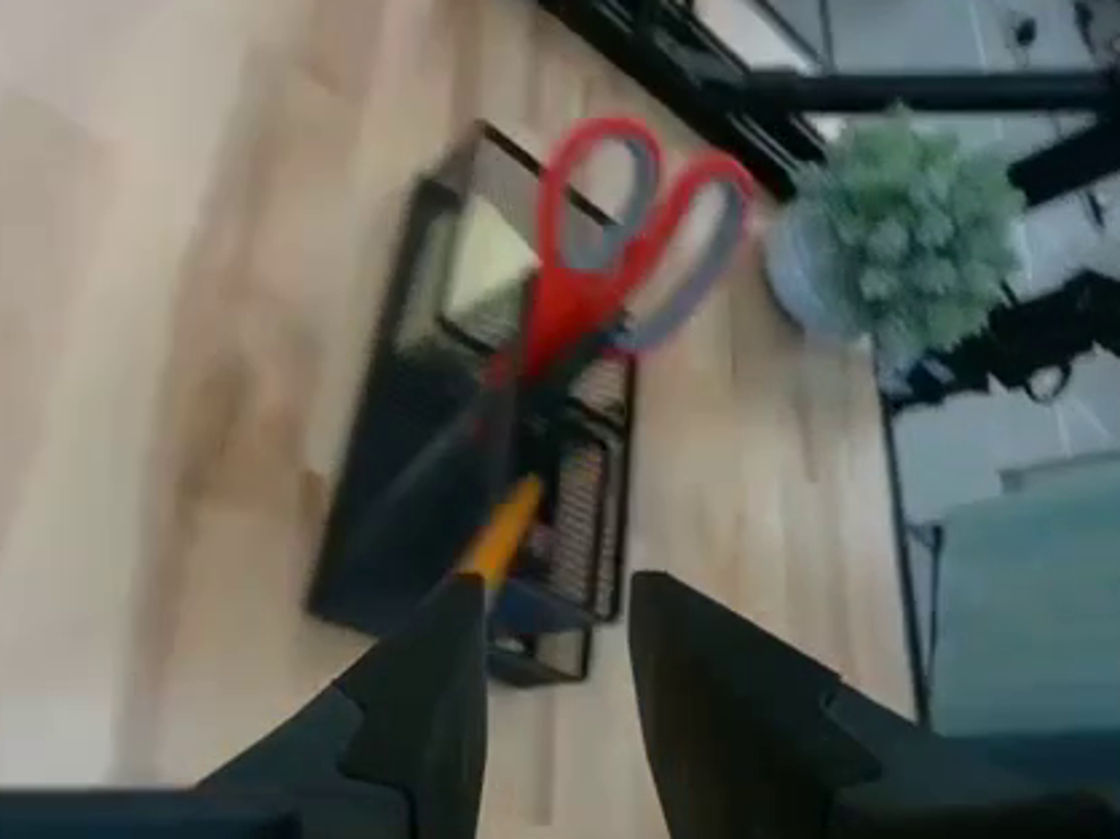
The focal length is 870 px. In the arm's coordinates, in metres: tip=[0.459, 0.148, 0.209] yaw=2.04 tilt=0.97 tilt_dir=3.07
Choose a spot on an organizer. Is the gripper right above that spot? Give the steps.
Organizer: at (395, 542)
Spot straight below the gripper: (121, 756)
Gap right in the picture ≈ 0.073 m
Gap up in the picture ≈ 0.073 m
Picture right, in the arm's axes = (cos(yaw), sin(yaw)) = (cos(2.04), sin(2.04)) = (-0.452, 0.892)
Picture up, in the arm's axes = (-sin(yaw), cos(yaw)) = (-0.892, -0.452)
Move = gap right · picture right + gap up · picture up = 0.073 · (-0.452, 0.892) + 0.073 · (-0.892, -0.452) = (-0.098, 0.032) m
Target = tip + move = (0.459, 0.148) + (-0.098, 0.032) = (0.361, 0.180) m
Distance to move = √((-0.098)² + 0.032²) = 0.103 m
Lined up (within 0.02 m)? 0.103 ≥ 0.02, so no
